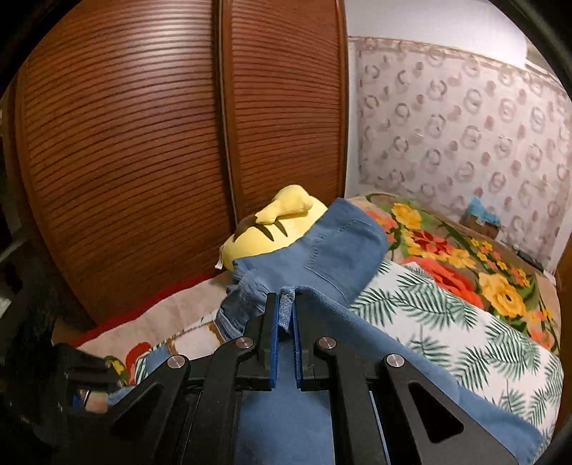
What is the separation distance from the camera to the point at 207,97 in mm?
493

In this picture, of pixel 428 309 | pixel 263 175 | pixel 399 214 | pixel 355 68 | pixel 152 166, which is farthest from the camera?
pixel 355 68

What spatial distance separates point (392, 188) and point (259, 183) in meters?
1.621

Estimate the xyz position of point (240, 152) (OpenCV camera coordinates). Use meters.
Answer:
(-0.140, -0.284, 0.645)

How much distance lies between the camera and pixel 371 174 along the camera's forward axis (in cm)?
198.9

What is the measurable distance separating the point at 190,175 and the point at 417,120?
1.827 m

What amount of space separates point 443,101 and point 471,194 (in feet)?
2.635

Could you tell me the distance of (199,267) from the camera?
0.714 metres

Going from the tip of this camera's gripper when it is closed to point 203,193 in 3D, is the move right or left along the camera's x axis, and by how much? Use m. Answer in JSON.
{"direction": "left", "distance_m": 0.245}

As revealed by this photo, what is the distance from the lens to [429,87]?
116.6 centimetres

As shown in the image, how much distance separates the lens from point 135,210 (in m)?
0.485

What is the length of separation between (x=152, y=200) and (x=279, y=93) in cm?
54.2

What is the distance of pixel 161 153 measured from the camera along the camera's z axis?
479mm

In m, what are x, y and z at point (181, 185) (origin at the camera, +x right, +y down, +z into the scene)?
(-0.291, -0.162, 0.561)

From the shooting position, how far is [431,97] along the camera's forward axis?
47.55 inches

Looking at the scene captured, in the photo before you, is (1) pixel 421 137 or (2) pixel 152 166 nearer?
(2) pixel 152 166

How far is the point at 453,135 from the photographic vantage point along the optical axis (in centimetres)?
124.1

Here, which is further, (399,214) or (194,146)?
(399,214)

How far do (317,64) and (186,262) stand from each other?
0.912 metres

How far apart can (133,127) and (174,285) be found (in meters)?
0.494

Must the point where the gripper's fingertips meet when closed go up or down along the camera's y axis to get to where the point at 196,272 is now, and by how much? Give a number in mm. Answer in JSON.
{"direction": "down", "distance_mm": 63}

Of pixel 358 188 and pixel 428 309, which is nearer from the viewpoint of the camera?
pixel 428 309

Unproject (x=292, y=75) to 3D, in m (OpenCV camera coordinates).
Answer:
(0.027, -0.611, 0.637)

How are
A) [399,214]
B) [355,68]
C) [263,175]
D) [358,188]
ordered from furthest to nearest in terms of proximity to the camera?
[358,188]
[355,68]
[399,214]
[263,175]

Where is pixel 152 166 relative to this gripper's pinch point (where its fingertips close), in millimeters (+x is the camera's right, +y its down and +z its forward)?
(-345, -237, 347)

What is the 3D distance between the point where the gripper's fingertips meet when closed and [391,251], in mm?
902

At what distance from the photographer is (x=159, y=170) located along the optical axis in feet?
1.628
